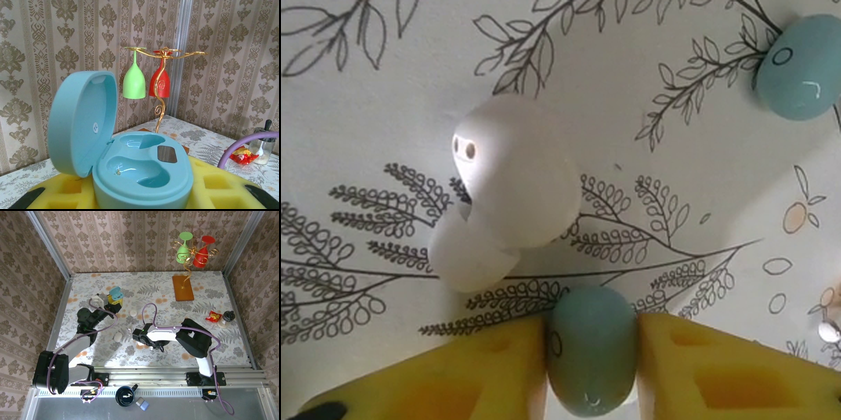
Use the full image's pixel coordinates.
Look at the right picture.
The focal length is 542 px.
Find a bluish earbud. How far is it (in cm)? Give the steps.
Position in the image: (591, 362)
Opposite edges: (591, 286), (591, 416)
Size in the image = 416 - 286 = 130 px
True size ≈ 2.1 cm
Distance = focal length · true size / size in the image = 542 · 2.1 / 130 = 8.8 cm
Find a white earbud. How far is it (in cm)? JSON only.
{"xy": [505, 199], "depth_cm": 7.0}
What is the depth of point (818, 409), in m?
0.06
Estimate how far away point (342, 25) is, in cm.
6.4
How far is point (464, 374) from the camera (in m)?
0.07
